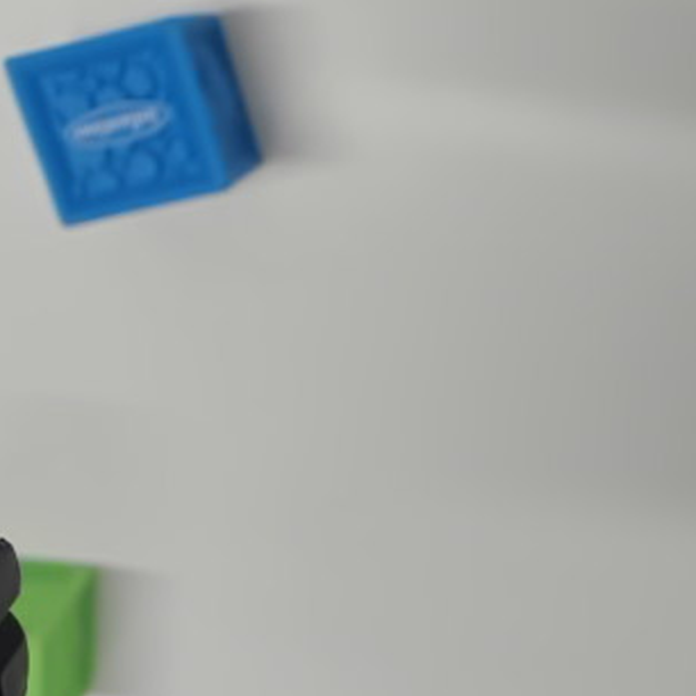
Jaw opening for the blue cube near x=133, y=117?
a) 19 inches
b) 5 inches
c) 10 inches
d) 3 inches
d

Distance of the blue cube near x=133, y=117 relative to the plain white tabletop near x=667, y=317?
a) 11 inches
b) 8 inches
b

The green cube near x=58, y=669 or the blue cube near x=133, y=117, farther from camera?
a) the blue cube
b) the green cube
b

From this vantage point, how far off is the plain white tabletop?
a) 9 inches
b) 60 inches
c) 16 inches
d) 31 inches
c

